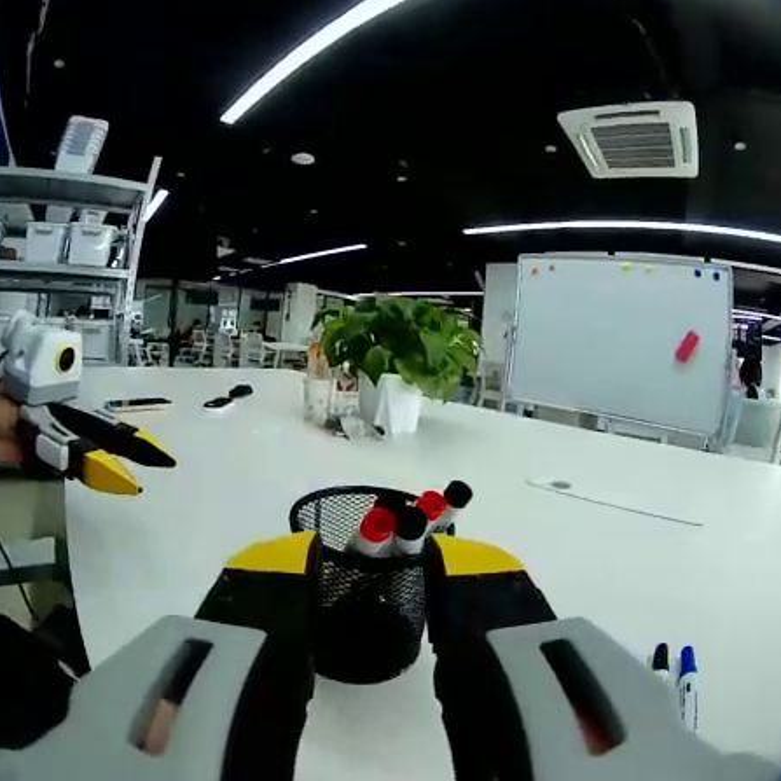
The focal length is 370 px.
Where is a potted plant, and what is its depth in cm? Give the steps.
Pixel: (407, 350)
Endpoints: (370, 297), (434, 396)
Apparent size = √((434 - 370)² + (396 - 297)²) = 118 px
True size ≈ 25.0 cm
Depth = focal length · true size / apparent size = 370 · 25.0 / 118 = 78.4 cm
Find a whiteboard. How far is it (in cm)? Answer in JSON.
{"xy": [601, 329], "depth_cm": 113.4}
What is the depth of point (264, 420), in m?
0.799
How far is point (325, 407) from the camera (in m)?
0.864
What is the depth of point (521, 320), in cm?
137.4
